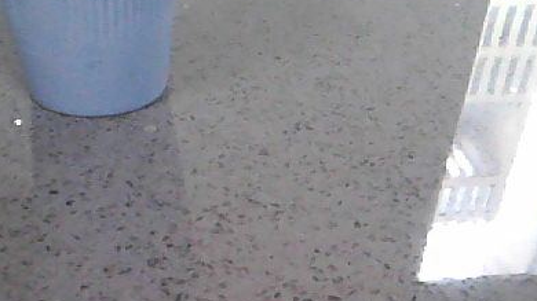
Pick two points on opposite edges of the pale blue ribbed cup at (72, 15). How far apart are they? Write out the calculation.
Actual size ≈ 6.1 cm
Endpoints: (6, 15), (172, 15)
Apparent size = 172 - 6 = 166 px
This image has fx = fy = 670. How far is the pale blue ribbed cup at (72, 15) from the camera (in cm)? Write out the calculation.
Depth = focal length * actual size / apparent size = 670 * 6.1 / 166 = 24.6 cm
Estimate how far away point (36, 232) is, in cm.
20.3
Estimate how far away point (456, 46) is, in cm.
32.6
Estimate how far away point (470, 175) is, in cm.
23.4
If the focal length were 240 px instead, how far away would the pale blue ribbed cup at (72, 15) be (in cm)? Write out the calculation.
Depth = focal length * actual size / apparent size = 240 * 6.1 / 166 = 8.8 cm
